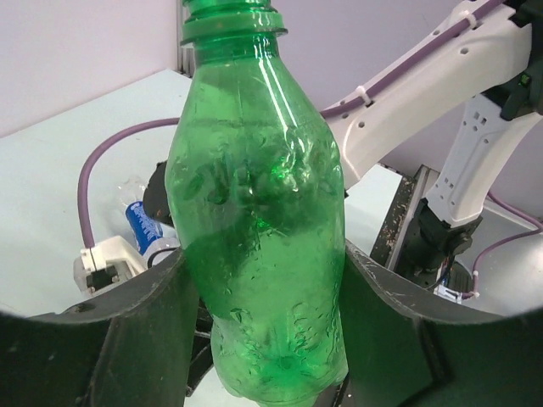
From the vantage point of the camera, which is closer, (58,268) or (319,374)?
(319,374)

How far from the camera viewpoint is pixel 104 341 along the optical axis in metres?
0.061

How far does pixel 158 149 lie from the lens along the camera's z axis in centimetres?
68.2

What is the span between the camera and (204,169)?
9.7 centimetres

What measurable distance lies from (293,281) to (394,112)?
0.218 m

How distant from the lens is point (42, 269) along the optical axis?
0.462m

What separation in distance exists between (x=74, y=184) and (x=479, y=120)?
0.619 metres

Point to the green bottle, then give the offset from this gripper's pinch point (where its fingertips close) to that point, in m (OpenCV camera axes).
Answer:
[259, 220], offset (-0.003, -0.013, -0.052)

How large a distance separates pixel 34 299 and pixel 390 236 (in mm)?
582

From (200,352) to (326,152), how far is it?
0.299m

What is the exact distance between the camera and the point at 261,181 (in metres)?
0.094

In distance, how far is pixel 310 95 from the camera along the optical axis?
0.845m

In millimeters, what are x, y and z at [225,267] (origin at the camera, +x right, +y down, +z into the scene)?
(-16, 20, 106)

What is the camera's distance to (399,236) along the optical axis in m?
0.630

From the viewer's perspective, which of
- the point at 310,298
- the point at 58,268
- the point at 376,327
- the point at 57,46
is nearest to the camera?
the point at 376,327

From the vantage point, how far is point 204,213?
0.101m

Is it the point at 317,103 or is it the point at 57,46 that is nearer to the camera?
the point at 57,46

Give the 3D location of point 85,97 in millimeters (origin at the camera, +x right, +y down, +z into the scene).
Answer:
(-429, -245, 744)
